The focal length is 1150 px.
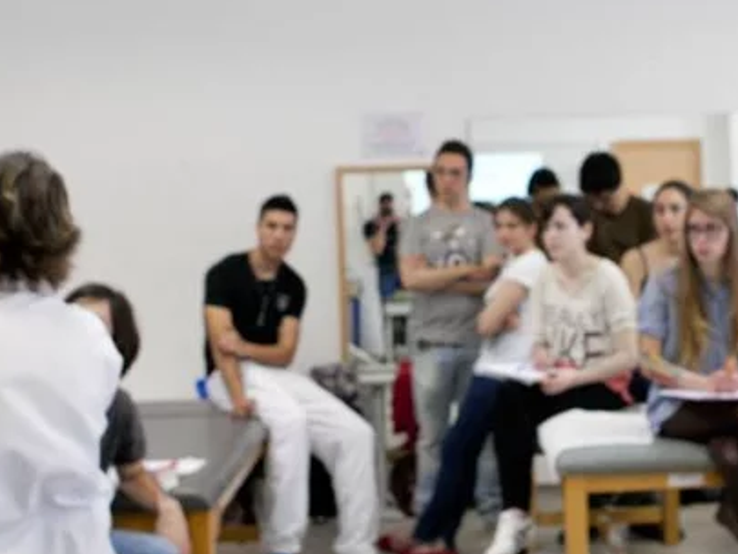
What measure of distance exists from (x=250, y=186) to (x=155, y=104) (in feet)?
2.02

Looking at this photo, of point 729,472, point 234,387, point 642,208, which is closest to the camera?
point 729,472

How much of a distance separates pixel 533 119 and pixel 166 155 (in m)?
1.81

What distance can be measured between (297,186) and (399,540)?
190 cm

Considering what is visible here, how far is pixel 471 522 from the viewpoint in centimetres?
509

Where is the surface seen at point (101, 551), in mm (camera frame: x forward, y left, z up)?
(1998, 429, -439)

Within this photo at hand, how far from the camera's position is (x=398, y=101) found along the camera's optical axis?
5.69 metres

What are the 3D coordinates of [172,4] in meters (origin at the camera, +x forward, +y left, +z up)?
(5.70, 0.97, 1.35)

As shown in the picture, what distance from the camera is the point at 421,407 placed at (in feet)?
16.0

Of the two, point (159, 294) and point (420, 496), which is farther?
point (159, 294)

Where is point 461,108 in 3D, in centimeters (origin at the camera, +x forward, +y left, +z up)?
(568, -46, 84)

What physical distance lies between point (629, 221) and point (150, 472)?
110 inches

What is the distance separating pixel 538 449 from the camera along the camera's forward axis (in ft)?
13.9

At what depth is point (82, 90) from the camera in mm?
5752

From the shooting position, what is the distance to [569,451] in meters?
3.22

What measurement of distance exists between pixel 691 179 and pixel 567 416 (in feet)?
7.62

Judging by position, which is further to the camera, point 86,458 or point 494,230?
point 494,230

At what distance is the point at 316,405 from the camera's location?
4430mm

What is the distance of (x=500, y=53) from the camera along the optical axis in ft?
18.6

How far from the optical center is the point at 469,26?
566cm

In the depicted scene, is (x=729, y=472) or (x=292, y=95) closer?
(x=729, y=472)

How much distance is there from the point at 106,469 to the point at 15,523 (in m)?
0.85

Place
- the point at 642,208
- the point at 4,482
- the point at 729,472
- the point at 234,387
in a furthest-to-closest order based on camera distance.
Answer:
1. the point at 642,208
2. the point at 234,387
3. the point at 729,472
4. the point at 4,482
